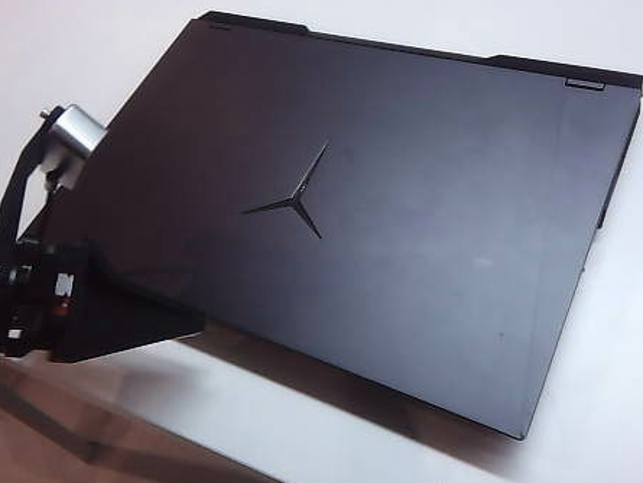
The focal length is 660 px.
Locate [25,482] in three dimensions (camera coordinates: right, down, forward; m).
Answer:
(-0.545, 0.443, 1.198)

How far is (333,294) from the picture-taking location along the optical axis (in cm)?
38.8

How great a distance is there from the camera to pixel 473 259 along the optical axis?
1.253 ft

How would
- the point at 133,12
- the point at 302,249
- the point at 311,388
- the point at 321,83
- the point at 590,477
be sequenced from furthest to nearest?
the point at 133,12
the point at 321,83
the point at 302,249
the point at 311,388
the point at 590,477

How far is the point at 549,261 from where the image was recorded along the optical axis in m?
0.37

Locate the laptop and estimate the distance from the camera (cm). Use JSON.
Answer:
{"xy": [382, 229], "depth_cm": 40.7}

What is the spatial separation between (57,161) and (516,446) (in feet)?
0.91

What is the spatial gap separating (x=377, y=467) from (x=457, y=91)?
25.8 cm

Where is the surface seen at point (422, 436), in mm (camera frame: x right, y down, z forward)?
(54, 105, 355)

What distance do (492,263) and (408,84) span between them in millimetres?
161

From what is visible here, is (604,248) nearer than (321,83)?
Yes

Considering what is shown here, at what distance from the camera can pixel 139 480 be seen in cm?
115.9

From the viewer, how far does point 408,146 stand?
44.0 centimetres

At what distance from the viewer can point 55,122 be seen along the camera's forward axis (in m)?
0.33

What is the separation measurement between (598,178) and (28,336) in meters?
0.33

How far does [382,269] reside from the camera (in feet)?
1.28

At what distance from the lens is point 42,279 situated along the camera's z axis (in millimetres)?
307

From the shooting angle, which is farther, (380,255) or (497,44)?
(497,44)
